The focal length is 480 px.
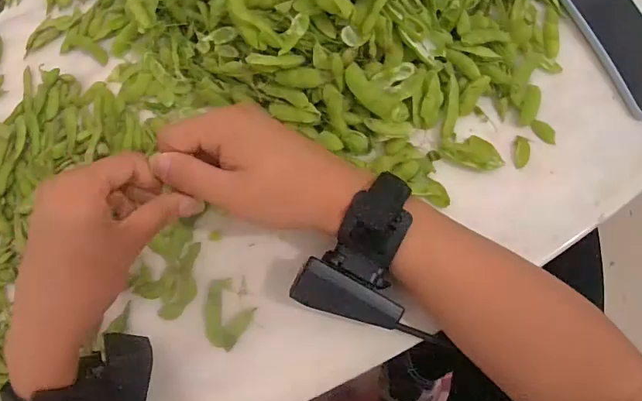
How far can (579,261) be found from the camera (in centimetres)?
47.1

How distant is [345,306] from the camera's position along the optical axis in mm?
304

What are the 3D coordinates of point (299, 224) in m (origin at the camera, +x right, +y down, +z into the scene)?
(-0.012, 0.014, 0.273)

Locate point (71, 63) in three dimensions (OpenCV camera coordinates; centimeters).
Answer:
(-22.7, -13.5, 39.1)

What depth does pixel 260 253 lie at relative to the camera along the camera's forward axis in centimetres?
34.1

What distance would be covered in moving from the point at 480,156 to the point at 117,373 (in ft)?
0.941

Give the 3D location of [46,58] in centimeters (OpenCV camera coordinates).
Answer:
(-26.2, -14.7, 39.7)

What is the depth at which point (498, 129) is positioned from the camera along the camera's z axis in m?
0.342

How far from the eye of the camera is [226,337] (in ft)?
1.071

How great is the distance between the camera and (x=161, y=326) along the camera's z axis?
0.330 meters

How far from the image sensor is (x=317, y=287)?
1.002ft

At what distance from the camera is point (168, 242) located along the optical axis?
345 millimetres

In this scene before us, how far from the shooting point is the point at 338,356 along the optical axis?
0.328 metres

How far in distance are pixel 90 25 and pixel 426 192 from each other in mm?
336
